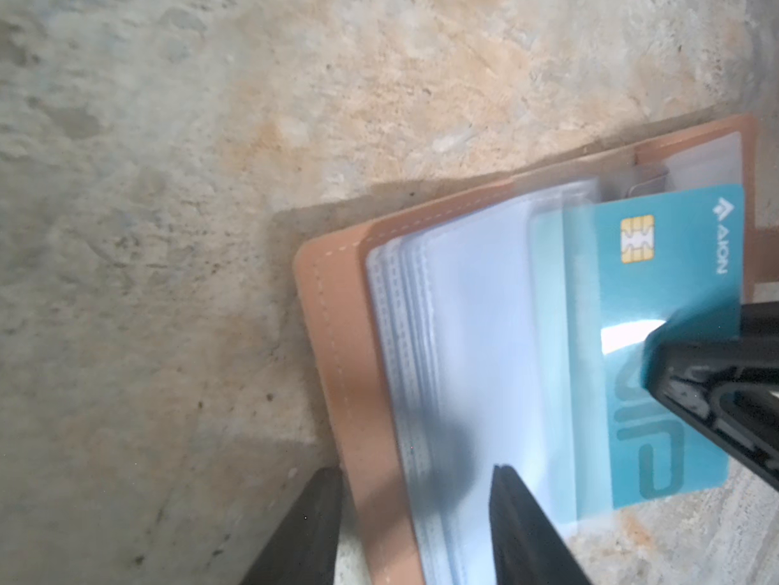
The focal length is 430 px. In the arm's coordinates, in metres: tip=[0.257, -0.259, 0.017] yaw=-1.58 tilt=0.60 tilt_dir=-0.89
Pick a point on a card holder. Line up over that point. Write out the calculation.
Card holder: pixel (335, 366)
Spot straight below the gripper: (408, 468)
Error right in the image ≈ -0.017 m
Error up in the image ≈ 0.026 m
Image right, in the arm's axes = (cos(yaw), sin(yaw)) = (cos(-1.58), sin(-1.58)) = (-0.009, -1.000)
Image up, in the arm's axes = (-sin(yaw), cos(yaw)) = (1.000, -0.009)
Move = error right * image right + error up * image up = -0.017 * (-0.009, -1.000) + 0.026 * (1.000, -0.009) = (0.026, 0.017) m
Target = tip + move = (0.257, -0.259) + (0.026, 0.017) = (0.283, -0.242) m
Length of the move = sqrt(0.026^2 + 0.017^2) = 0.031 m
Already lined up (within 0.02 m)? 0.031 >= 0.02, so no
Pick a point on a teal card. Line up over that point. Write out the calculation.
Teal card: pixel (667, 260)
Spot straight below the gripper: (408, 468)
Error right in the image ≈ 0.064 m
Error up in the image ≈ 0.044 m
Image right, in the arm's axes = (cos(yaw), sin(yaw)) = (cos(-1.58), sin(-1.58)) = (-0.009, -1.000)
Image up, in the arm's axes = (-sin(yaw), cos(yaw)) = (1.000, -0.009)
Move = error right * image right + error up * image up = 0.064 * (-0.009, -1.000) + 0.044 * (1.000, -0.009) = (0.043, -0.064) m
Target = tip + move = (0.257, -0.259) + (0.043, -0.064) = (0.300, -0.323) m
Length of the move = sqrt(0.043^2 + (-0.064)^2) = 0.077 m
Already lined up (within 0.02 m)? 0.077 >= 0.02, so no
